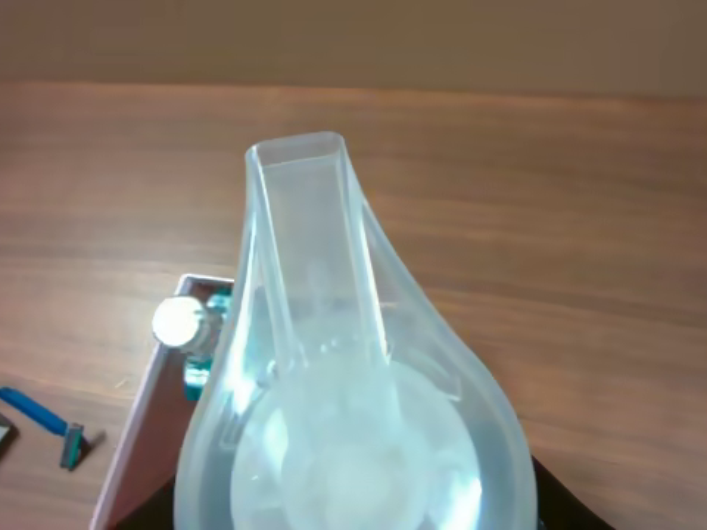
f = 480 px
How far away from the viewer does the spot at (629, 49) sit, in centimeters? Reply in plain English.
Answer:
From the viewpoint of this photo, the spot at (629, 49) is 42.5 cm away.
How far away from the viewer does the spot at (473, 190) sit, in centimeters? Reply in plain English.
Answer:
From the viewpoint of this photo, the spot at (473, 190) is 46.3 cm away.
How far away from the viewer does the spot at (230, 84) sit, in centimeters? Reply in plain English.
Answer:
From the viewpoint of this photo, the spot at (230, 84) is 58.2 cm away.
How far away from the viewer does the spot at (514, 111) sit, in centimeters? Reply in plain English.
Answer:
From the viewpoint of this photo, the spot at (514, 111) is 49.2 cm away.
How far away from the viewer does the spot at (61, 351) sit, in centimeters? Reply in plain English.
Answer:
From the viewpoint of this photo, the spot at (61, 351) is 47.3 cm away.
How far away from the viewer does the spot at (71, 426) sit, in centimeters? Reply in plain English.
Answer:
From the viewpoint of this photo, the spot at (71, 426) is 42.3 cm away.
